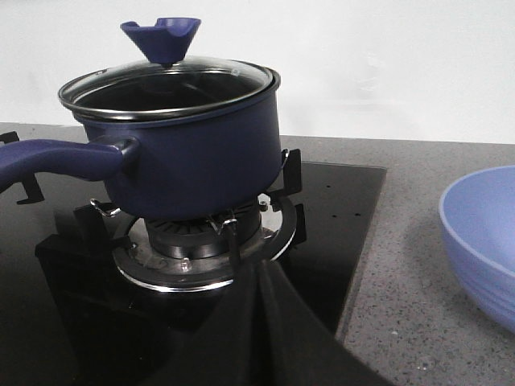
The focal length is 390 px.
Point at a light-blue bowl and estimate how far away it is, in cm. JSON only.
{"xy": [478, 203], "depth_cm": 30.1}
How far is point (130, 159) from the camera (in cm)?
26.6
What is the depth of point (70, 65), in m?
0.72
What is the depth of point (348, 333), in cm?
27.1
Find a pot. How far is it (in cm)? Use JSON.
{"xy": [183, 146], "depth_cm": 27.0}
